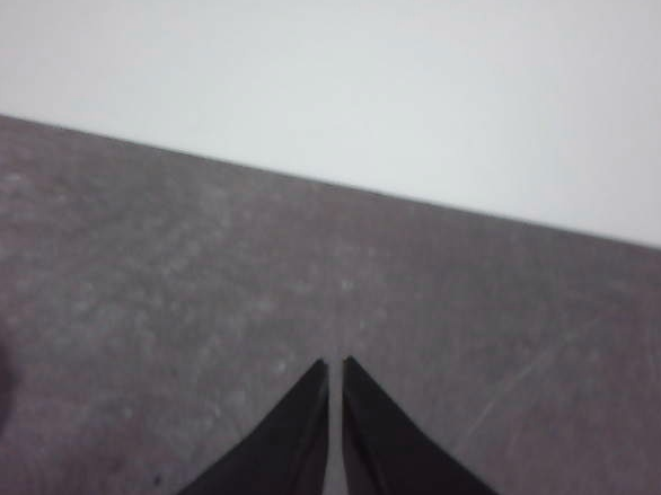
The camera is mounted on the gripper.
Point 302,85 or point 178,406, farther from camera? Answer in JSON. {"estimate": "point 302,85"}
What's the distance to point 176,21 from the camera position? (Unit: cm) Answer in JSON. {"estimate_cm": 68}
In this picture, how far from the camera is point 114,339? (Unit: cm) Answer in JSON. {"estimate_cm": 37}
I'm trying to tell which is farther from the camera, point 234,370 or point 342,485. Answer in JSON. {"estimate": "point 234,370"}
